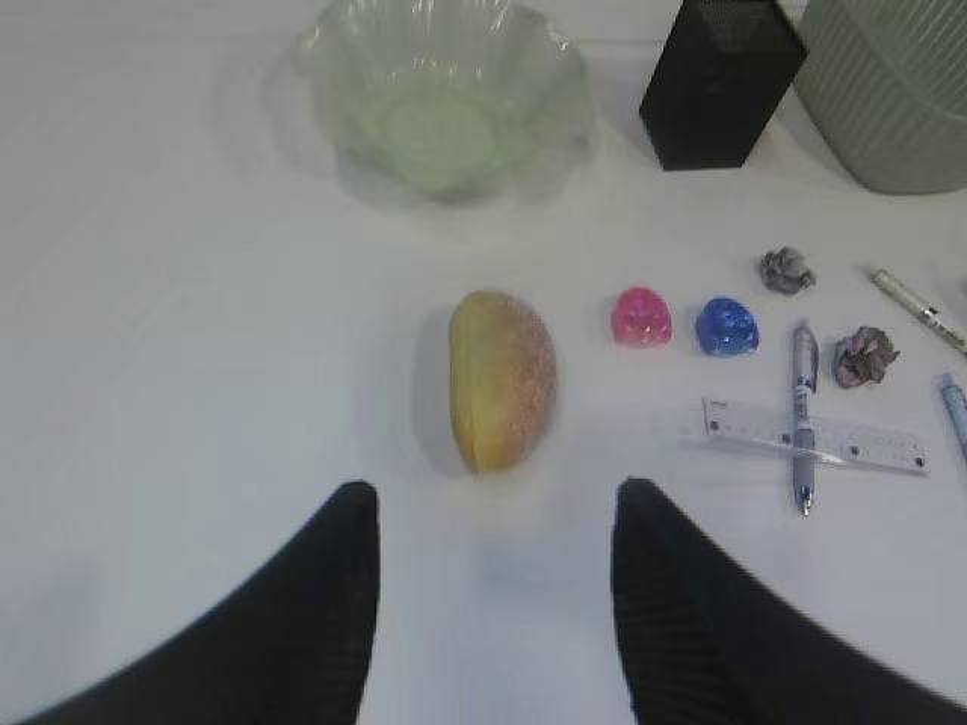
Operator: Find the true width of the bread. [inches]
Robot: approx. 2.3 inches
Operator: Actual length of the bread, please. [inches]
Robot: approx. 4.2 inches
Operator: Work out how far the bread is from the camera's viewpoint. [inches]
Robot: approx. 15.8 inches
